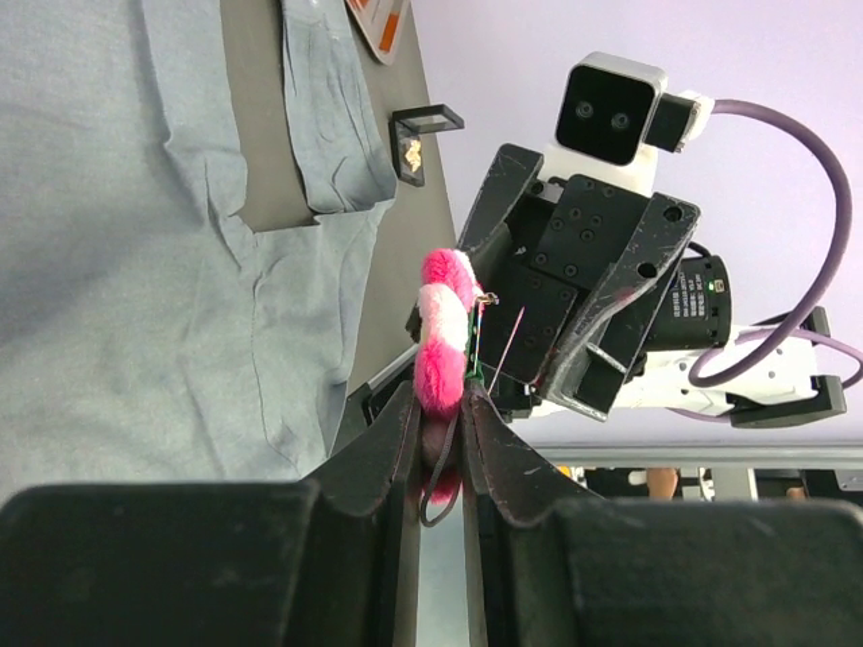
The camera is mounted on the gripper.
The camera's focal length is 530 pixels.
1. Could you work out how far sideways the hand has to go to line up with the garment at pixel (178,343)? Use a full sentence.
Laterally, the garment lies away from the gripper tips by 16.4 cm to the left.
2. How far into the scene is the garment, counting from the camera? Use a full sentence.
The camera depth at the garment is 32.6 cm.
